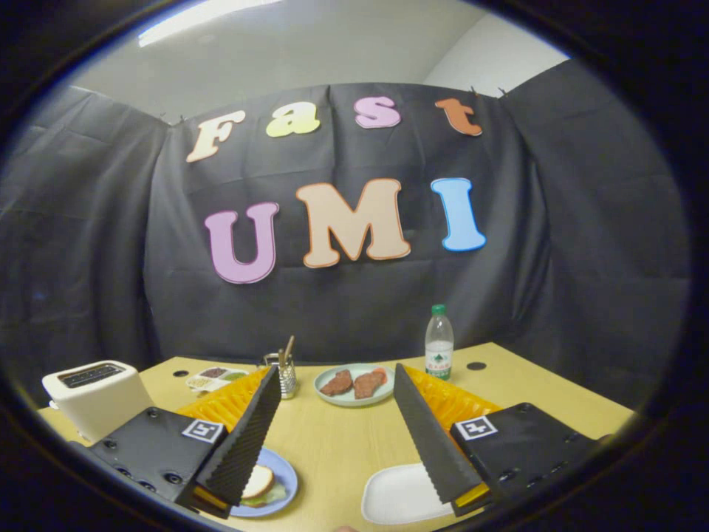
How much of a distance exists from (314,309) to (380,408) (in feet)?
1.533

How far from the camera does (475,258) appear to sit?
81.7 centimetres

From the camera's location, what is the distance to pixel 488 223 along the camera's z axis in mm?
825

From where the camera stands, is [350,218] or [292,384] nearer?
[292,384]

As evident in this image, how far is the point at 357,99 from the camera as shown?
2.879 ft

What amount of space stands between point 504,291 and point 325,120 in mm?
1070

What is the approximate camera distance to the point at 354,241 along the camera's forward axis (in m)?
0.828

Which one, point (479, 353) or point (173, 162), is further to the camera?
point (173, 162)

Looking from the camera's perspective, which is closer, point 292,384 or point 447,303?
point 292,384

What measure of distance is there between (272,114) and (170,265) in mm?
901

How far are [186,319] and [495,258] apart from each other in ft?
4.068

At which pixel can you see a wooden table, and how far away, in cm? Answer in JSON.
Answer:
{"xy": [338, 442], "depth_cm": 31.7}

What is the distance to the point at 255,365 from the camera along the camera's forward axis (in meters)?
0.730

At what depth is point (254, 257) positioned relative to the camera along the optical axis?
82.5 centimetres

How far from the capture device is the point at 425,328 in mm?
812

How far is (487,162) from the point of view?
2.784 ft

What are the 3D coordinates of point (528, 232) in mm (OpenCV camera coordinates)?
(708, -164, 793)

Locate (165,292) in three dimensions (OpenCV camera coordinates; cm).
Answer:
(-79.7, 12.2, 79.3)
